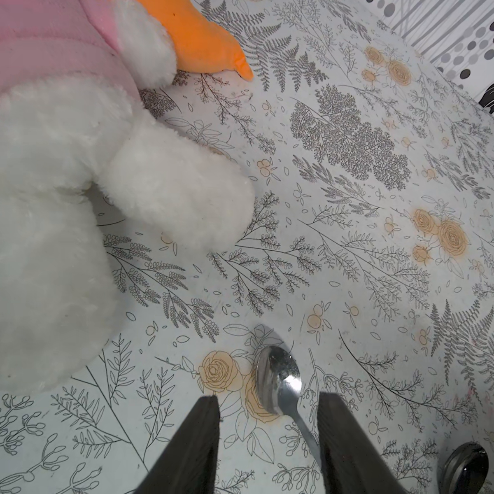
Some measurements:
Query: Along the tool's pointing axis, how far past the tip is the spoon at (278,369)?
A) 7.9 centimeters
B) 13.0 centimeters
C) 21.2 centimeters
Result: A)
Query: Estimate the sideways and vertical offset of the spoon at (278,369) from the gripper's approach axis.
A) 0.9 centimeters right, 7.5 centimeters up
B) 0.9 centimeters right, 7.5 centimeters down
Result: B)
